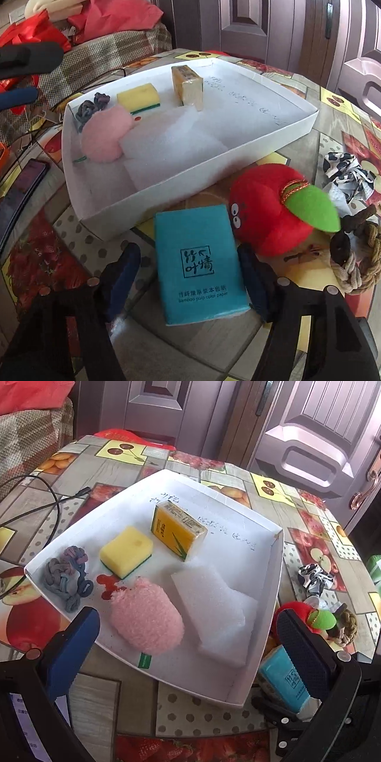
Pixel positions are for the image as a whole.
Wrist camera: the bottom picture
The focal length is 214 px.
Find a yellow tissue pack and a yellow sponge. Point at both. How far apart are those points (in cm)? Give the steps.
Yellow tissue pack: pixel (179, 529), depth ≈ 26.6 cm
Yellow sponge: pixel (125, 551), depth ≈ 24.5 cm
Offset in the image plane ≈ 6.8 cm
Depth offset = 26.6 - 24.5 = 2.1 cm
Total distance = sqrt(offset in the image plane^2 + depth offset^2) = sqrt(6.8^2 + 2.1^2) = 7.1 cm
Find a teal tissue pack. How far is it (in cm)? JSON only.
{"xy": [283, 679], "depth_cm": 17.9}
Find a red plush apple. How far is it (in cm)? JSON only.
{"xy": [309, 617], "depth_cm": 22.2}
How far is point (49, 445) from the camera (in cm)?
43.0
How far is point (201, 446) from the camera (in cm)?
76.4
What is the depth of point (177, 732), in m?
0.148
